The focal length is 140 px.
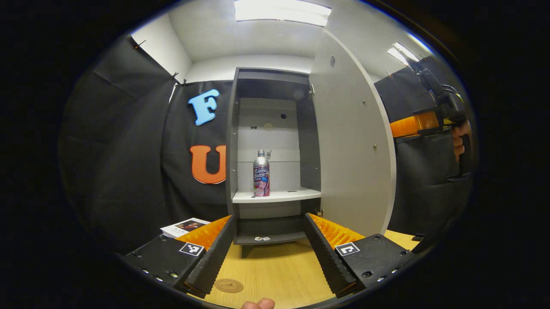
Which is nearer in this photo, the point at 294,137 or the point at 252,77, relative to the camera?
the point at 252,77

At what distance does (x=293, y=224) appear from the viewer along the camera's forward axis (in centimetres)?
56.9

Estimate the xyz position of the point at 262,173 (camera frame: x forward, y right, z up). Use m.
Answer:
(0.492, -0.041, -0.075)

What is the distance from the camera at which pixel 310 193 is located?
0.50 m

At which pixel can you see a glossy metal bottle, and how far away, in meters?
[260, 174], 0.492 meters

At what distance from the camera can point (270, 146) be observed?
733mm

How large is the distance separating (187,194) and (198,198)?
0.09m

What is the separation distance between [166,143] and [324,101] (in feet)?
3.41

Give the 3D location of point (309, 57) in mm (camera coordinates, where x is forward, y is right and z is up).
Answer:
(1642, 584, 1805)

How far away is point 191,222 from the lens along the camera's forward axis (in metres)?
0.54

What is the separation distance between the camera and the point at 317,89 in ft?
1.62

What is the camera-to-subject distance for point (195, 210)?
76.2 centimetres

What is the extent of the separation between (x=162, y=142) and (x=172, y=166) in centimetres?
23.1

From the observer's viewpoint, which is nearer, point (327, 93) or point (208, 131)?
point (327, 93)

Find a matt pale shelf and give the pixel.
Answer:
[277, 195]

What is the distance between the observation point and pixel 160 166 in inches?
29.17

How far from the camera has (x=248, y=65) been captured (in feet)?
4.99

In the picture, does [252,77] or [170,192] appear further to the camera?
[170,192]

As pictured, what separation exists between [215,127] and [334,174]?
2.825 feet
